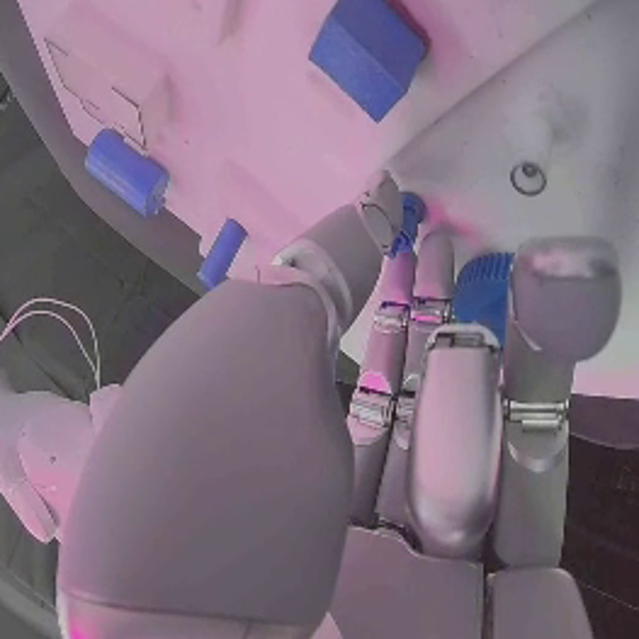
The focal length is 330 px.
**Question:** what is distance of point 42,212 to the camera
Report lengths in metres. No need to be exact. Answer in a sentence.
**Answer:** The distance from the camera to point 42,212 is 1.03 meters.

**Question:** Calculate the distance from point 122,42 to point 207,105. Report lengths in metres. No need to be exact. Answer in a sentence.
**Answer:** Measured in 3D, the distance from point 122,42 to point 207,105 is 0.05 meters.

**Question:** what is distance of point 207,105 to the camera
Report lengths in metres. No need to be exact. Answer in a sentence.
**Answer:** The distance from the camera to point 207,105 comes out to 0.14 meters.

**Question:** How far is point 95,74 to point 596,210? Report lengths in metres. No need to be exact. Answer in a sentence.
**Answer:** The distance separating point 95,74 and point 596,210 is roughly 0.21 meters.

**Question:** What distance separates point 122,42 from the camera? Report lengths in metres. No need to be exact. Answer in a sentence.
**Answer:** The distance from the camera to point 122,42 comes out to 0.12 meters.

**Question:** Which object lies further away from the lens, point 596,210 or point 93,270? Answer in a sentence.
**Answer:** Between point 596,210 and point 93,270, the one lying at greater depth is point 93,270.

